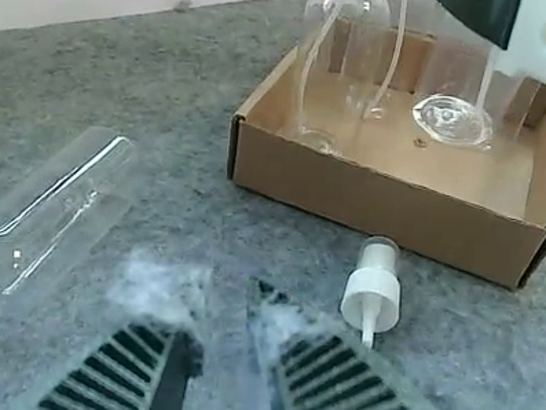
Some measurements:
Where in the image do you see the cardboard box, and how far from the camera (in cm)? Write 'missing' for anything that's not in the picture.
(387, 202), 29.3 cm
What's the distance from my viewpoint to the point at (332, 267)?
~29.4 cm.
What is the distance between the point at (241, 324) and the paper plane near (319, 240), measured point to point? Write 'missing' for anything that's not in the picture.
missing
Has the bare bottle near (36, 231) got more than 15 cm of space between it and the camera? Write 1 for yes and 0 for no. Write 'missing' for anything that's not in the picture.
1
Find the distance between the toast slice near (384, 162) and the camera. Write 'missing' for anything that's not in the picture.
missing
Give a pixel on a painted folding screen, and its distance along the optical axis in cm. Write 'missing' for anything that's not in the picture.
missing
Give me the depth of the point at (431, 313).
~28.2 cm.
